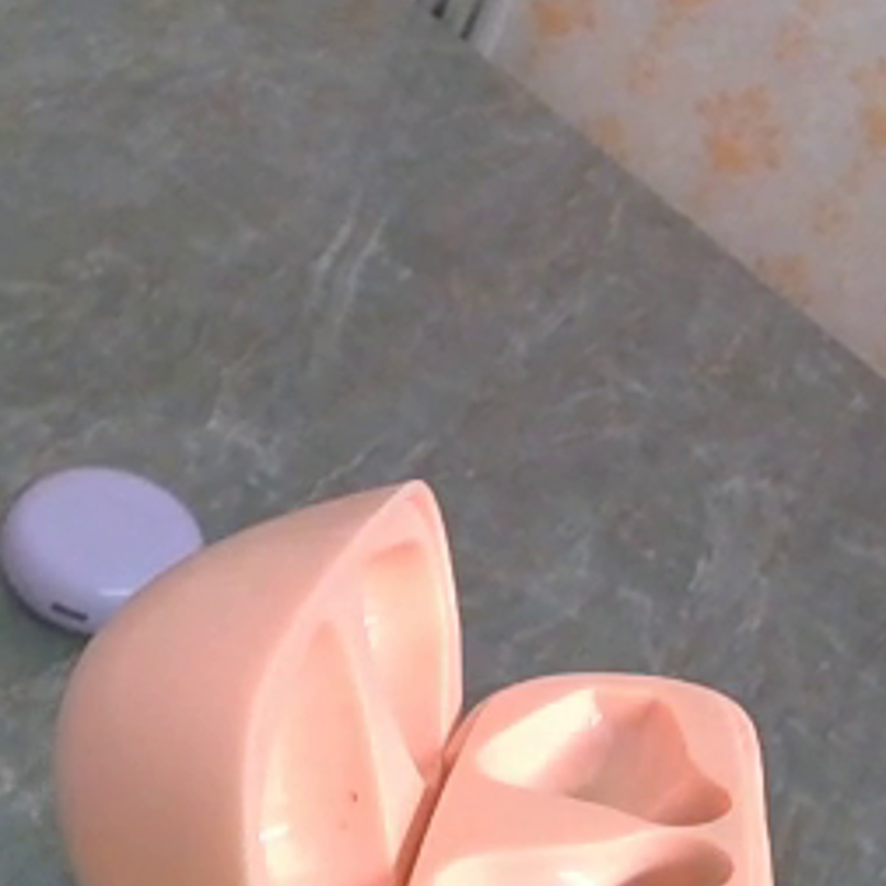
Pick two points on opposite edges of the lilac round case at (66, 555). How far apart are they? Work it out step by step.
Physical size ≈ 4.6 cm
Edges: (17, 596), (156, 483)
Size in pixels = √((156 − 17)² + (596 − 483)²) = 179 px
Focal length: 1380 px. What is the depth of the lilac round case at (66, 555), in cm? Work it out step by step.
Distance from the camera = focal length × physical size / size in pixels = 1380 × 4.6 / 179 = 35.5 cm
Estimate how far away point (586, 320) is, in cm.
58.2
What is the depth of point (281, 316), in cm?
48.3
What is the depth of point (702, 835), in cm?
8.0
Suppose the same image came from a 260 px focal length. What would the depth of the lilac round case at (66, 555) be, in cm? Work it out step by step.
Distance from the camera = focal length × physical size / size in pixels = 260 × 4.6 / 179 = 6.7 cm
